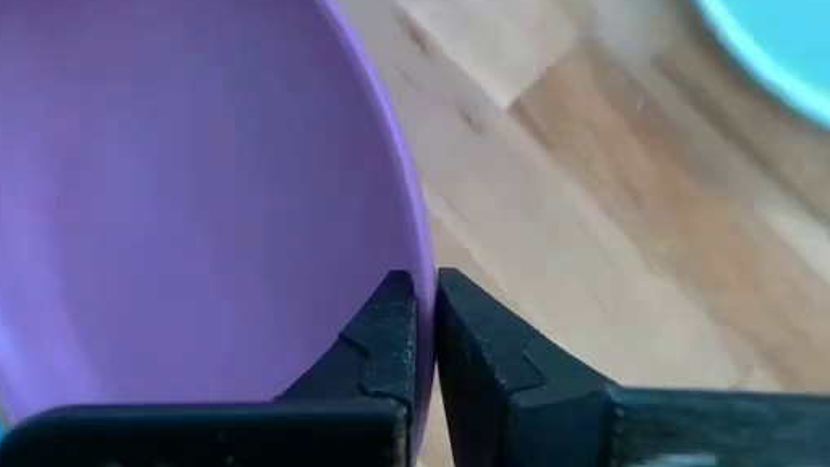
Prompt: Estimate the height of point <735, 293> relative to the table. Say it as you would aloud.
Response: zero millimetres

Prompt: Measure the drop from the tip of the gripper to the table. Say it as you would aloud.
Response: eighty-six millimetres

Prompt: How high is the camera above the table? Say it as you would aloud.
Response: one hundred ninety-four millimetres

